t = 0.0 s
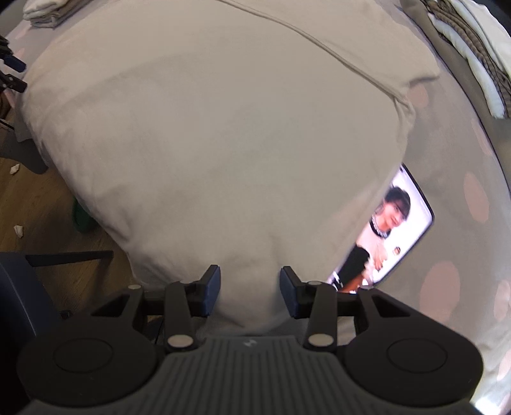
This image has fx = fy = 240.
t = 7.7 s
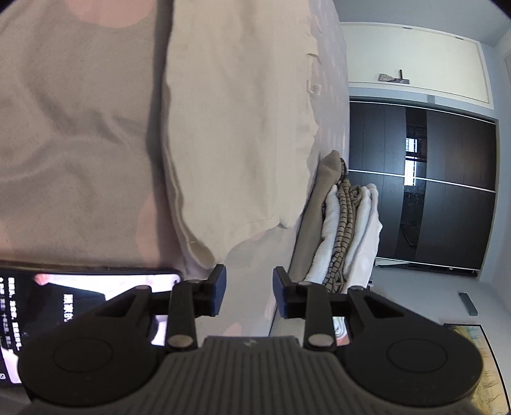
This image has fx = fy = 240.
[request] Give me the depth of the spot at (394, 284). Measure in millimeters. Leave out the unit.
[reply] 2117
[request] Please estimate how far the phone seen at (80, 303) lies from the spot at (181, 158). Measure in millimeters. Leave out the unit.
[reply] 118
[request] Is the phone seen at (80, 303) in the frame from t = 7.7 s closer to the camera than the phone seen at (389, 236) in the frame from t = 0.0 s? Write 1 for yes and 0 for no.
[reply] 1
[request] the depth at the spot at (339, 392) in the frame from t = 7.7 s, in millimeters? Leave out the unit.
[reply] 38
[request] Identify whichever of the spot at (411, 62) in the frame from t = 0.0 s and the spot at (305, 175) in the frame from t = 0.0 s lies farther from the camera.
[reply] spot at (411, 62) in the frame from t = 0.0 s
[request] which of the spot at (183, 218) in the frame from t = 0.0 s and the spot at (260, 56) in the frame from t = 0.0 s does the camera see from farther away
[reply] spot at (260, 56) in the frame from t = 0.0 s
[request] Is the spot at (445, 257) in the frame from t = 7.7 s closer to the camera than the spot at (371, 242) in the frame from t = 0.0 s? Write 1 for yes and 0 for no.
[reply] 0
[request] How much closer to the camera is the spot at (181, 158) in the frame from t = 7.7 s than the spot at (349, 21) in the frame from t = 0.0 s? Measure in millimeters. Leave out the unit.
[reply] 104
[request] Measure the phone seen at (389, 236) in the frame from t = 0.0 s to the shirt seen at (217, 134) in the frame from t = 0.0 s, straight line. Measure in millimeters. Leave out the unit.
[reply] 177
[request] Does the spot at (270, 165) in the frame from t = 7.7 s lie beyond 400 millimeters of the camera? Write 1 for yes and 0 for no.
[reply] 0
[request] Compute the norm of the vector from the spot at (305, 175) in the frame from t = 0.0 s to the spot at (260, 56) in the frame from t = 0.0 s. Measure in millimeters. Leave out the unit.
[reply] 148
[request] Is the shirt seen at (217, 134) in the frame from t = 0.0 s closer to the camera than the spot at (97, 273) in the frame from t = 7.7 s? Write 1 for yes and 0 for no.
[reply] 0
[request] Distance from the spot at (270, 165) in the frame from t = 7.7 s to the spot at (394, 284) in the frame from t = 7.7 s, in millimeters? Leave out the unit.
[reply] 2510
